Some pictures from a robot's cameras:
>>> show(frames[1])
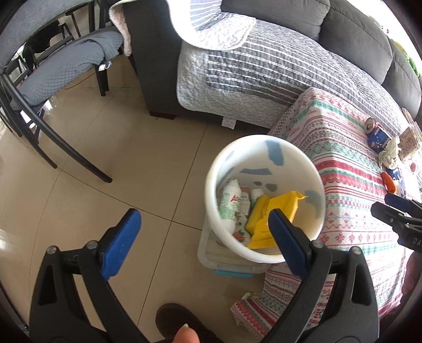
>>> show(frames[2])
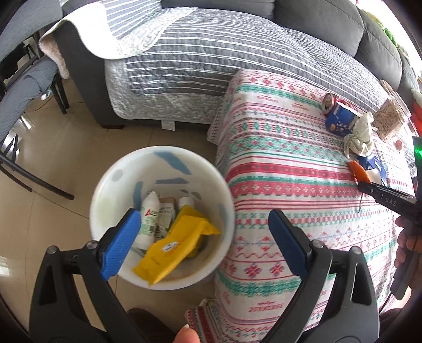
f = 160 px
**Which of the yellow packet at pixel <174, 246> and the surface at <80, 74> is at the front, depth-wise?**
yellow packet at pixel <174, 246>

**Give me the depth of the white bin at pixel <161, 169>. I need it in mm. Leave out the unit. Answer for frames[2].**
255

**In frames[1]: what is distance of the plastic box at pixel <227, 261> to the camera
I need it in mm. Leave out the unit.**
309

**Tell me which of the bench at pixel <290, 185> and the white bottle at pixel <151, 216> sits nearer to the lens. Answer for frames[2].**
bench

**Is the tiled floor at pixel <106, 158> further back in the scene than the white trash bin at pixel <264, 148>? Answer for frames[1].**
yep

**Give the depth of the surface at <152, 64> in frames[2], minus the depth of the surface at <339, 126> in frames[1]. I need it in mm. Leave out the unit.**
69

